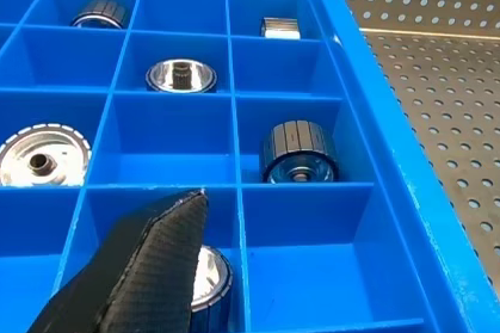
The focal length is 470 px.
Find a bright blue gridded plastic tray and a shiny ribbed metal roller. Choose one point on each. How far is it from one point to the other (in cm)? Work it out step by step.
Bright blue gridded plastic tray: pixel (368, 313), depth ~ 17.4 cm
Shiny ribbed metal roller: pixel (298, 154), depth ~ 19.0 cm
Gap in the image plane ~ 6.4 cm
Depth gap = 19.0 - 17.4 = 1.6 cm
Distance = sqrt(gap in the image plane**2 + depth gap**2) = sqrt(6.4**2 + 1.6**2) = 6.6 cm
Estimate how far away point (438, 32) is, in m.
0.405
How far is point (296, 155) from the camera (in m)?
0.190
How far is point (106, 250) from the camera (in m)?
0.073
